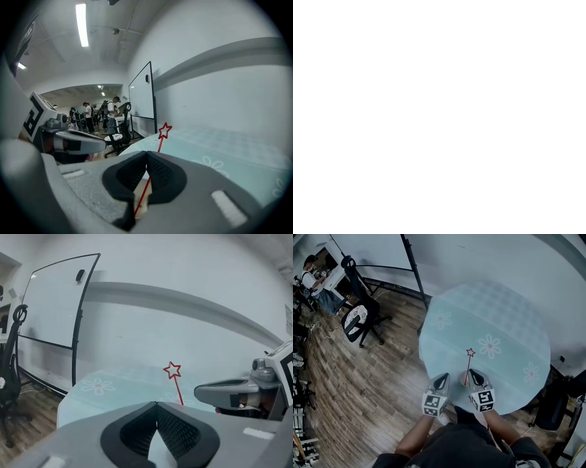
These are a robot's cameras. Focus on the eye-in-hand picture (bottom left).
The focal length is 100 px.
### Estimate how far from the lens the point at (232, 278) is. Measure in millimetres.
711 millimetres

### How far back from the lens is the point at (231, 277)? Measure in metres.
0.710 metres

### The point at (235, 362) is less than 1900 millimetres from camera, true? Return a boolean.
true

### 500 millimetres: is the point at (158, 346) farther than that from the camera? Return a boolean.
true

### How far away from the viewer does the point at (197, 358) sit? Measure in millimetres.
959 millimetres

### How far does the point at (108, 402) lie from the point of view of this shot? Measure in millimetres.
327 millimetres

